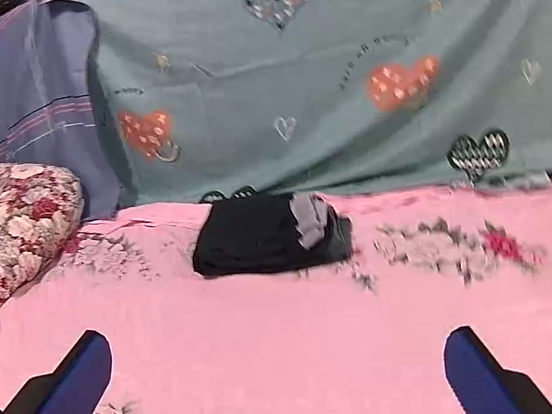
<question>How much distance separates the camera from the pants (cm)? No need to be exact. Just the number.</question>
<answer>66</answer>
<question>how long the pants is (cm)? No need to be exact. Just the number.</question>
<answer>27</answer>
